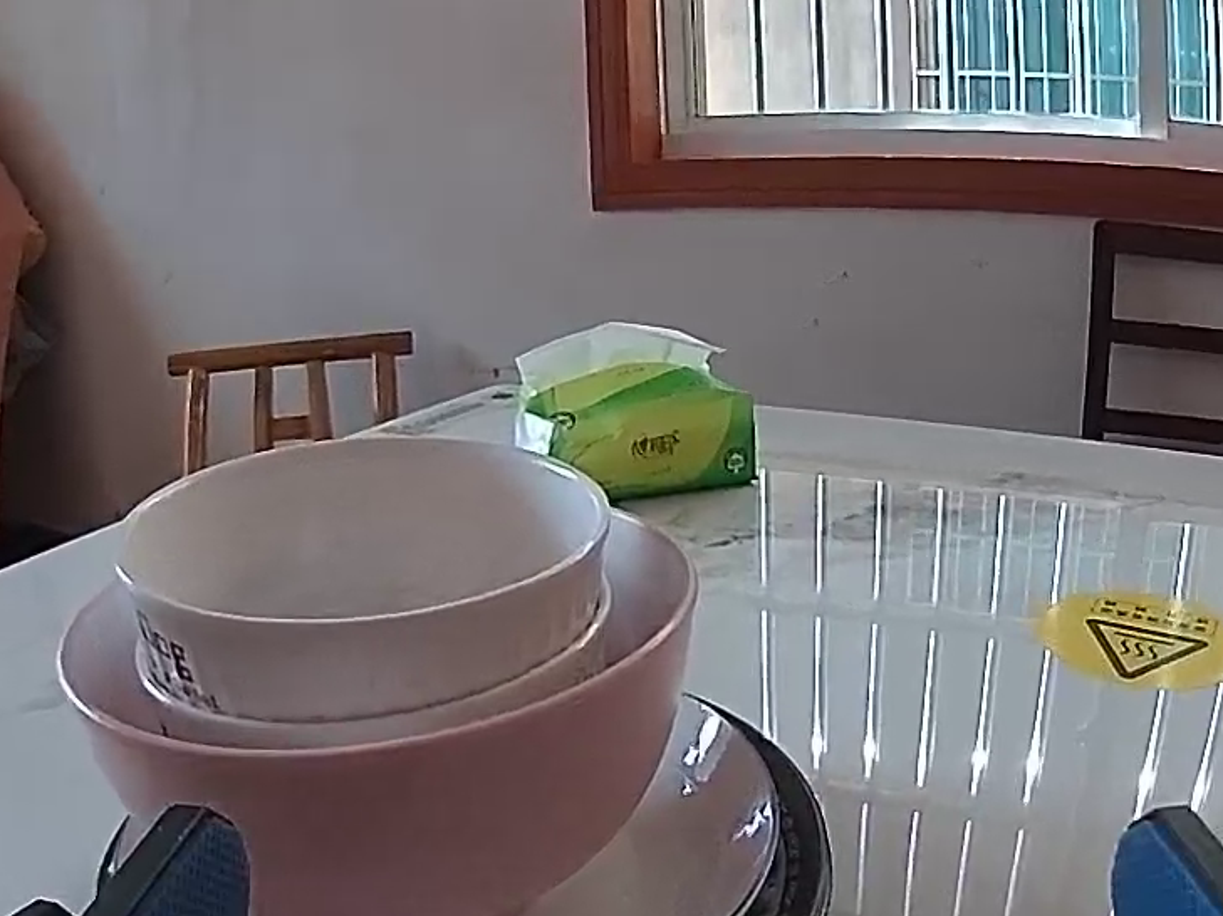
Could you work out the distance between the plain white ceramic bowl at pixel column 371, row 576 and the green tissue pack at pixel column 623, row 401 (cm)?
About 37.6 cm

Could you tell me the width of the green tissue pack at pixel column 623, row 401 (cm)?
About 13.9 cm

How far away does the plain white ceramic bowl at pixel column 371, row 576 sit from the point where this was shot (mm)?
About 249 mm

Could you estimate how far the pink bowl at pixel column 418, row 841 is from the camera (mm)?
About 179 mm

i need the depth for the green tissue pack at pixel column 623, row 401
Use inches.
About 24.2 in

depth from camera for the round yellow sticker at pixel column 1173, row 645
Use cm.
About 41.2 cm

